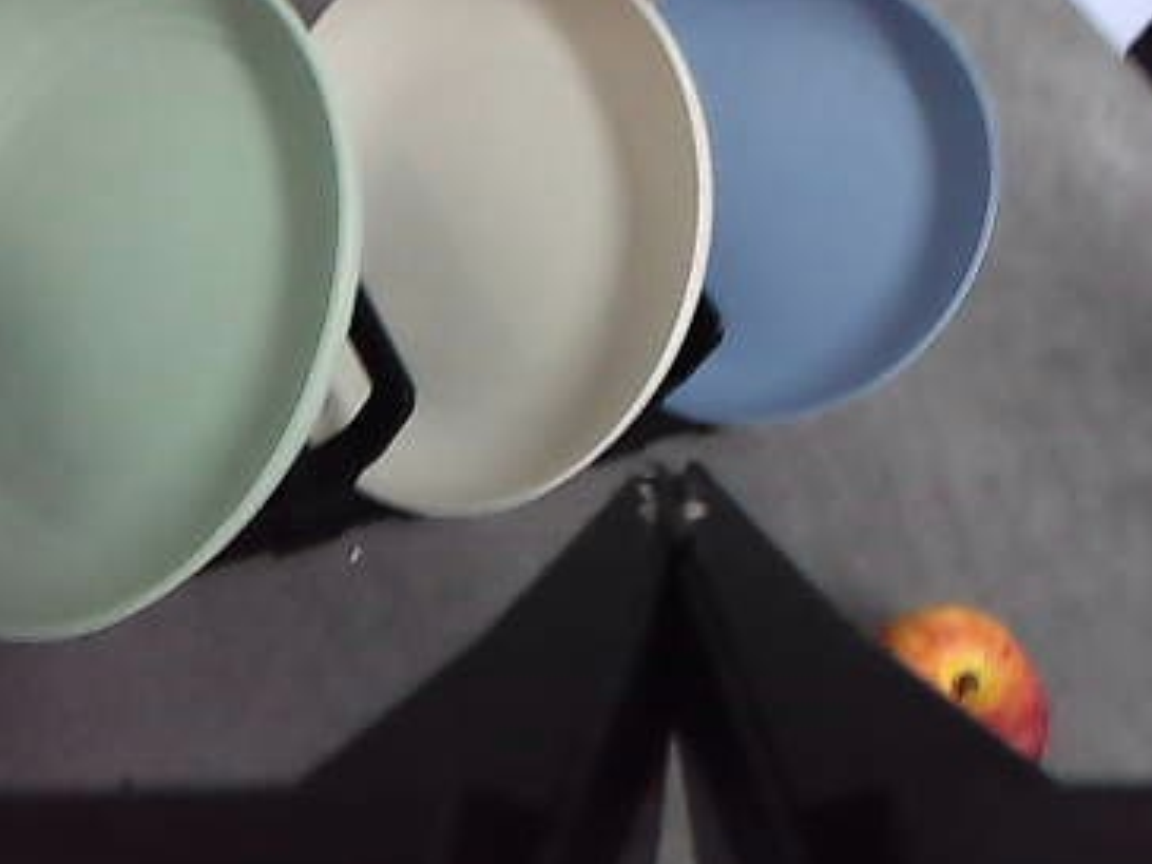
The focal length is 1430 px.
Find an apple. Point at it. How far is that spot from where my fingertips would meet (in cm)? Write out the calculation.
Where the fingertips would meet: pixel (668, 513), depth ≈ 13.3 cm
Apple: pixel (957, 650), depth ≈ 52.5 cm
Forward = object depth − fingertip depth = 52.5 − 13.3 = 39.2 cm
Right of the fingertips ≈ 10.5 cm
Down from the fingertips ≈ 12.9 cm
Total distance = √(forward² + right² + down²) = √(39.2² + 10.5² + 12.9²) = 42.6 cm
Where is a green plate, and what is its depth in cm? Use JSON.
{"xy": [99, 175], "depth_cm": 43.3}
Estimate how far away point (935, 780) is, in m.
0.08
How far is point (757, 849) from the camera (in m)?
0.08
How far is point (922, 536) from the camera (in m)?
0.64
